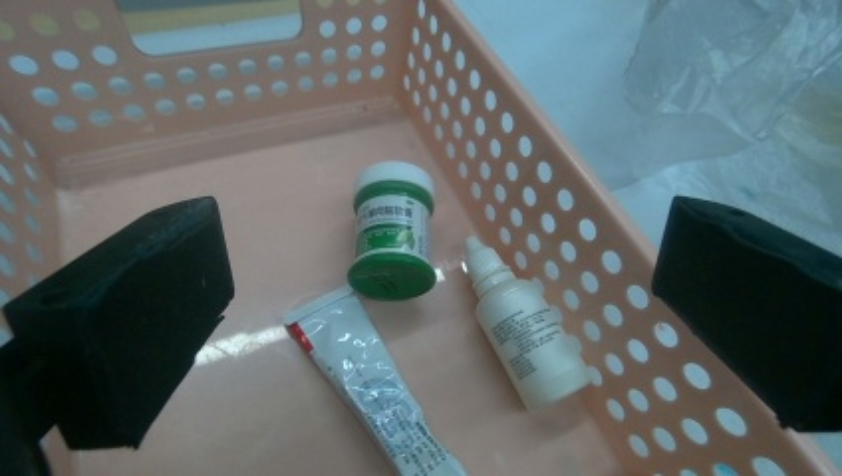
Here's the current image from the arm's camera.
the white bottle @ (519, 320) width: 3cm
closest between the white bottle @ (519, 320) and the basket @ (249, 123): The white bottle
the white bottle @ (519, 320) tip-to-tip length: 8cm
